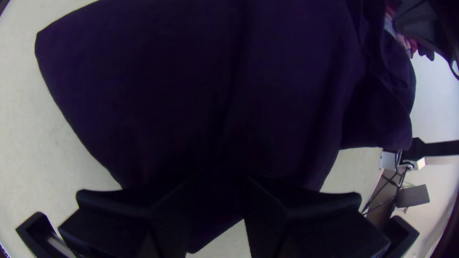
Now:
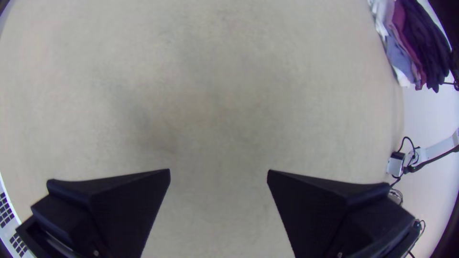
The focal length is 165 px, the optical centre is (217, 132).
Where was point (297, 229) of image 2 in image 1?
on the gripper
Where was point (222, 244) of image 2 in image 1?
out of view
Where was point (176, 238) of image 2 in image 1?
out of view
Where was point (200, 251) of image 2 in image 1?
out of view
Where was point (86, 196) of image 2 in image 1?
on the gripper
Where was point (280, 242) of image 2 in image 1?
out of view
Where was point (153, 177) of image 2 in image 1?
on the gripper
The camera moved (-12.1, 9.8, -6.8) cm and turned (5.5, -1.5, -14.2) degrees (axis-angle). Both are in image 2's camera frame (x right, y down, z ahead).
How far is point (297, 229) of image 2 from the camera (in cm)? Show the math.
In image 1: it moves with the camera, so can't triangulate
Depth: about 6.7 cm
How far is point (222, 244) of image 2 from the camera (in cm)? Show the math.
In image 1: out of view, so can't triangulate
Depth: about 16.9 cm
